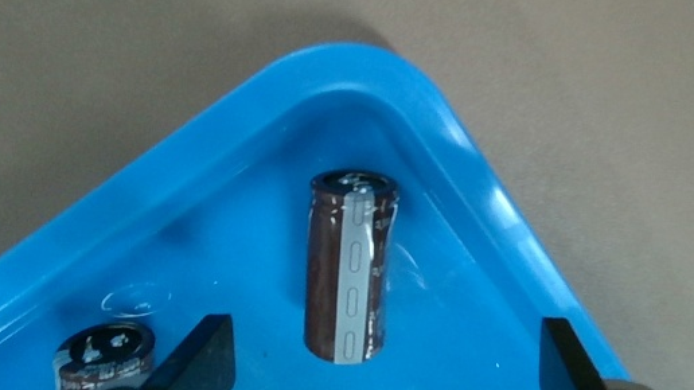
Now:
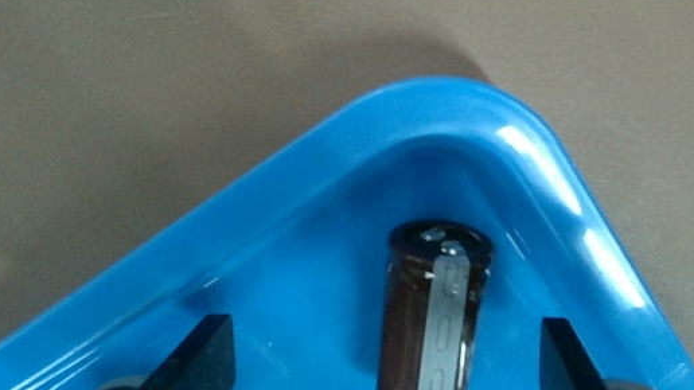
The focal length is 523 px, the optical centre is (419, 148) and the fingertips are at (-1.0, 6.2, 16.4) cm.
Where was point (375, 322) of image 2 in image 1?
[302, 257]
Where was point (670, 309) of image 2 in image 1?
[560, 246]
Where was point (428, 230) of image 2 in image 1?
[344, 176]
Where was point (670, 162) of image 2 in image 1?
[551, 119]
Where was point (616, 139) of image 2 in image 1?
[504, 99]
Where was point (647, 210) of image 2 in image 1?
[535, 160]
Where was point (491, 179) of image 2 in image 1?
[396, 132]
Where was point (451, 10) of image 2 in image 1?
out of view
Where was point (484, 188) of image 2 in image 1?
[393, 142]
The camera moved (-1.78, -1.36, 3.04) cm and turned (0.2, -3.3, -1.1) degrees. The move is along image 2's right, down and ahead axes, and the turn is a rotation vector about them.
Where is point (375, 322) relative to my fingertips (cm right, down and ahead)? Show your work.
Match in image 1: (302, 257)
Lens distortion: small
Corrected for the turn = (302, 257) rotated by (-0.2, 3.3, 1.1) degrees = (331, 256)
Shift in y = 256 - 322 = -66 px
Pixels from centre = 256 - 148 = 108 px
Depth = (focal length * move down - pixels from centre * move ahead) / shift = (523 * (-1.36) - 108 * 3.04) / (-66) = (-711.28 - 328.32) / (-66) = -1039.6 / (-66) = 15.8 cm
Right of the camera = (x - centre x) * depth / focal length = (375 - 419) * 15.8 / 523 = -1.3 cm
Down from the camera = (y - centre y) * depth / focal length = (322 - 148) * 15.8 / 523 = 5.3 cm
Offset = (right, down, depth) - fingertips = (-1.3, 5.3, 15.8) - (-1.0, 6.2, 16.4) = (-0.3, -0.9, -0.6) cm
If I closed now, would that point be between the fingertips? maybe
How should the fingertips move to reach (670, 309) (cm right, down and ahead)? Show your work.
Match in image 1: (560, 246)
Lens distortion: small
Corrected for the turn = (560, 246) rotated by (-0.2, 3.3, 1.1) degrees = (591, 253)
Shift in x = 591 - 670 = -79 px
Pixels from centre = 591 - 419 = 172 px
Depth = (focal length * move right - pixels from centre * move ahead) / shift = (523 * (-1.78) - 172 * 3.04) / (-79) = (-930.94 - 522.88) / (-79) = -1453.82 / (-79) = 18.4 cm
Right of the camera = (x - centre x) * depth / focal length = (670 - 419) * 18.4 / 523 = 8.8 cm
Down from the camera = (y - centre y) * depth / focal length = (309 - 148) * 18.4 / 523 = 5.7 cm
Offset = (right, down, depth) - fingertips = (8.8, 5.7, 18.4) - (-1.0, 6.2, 16.4) = (9.8, -0.5, 2.0) cm
If I closed now, would that point be between the fingertips? no
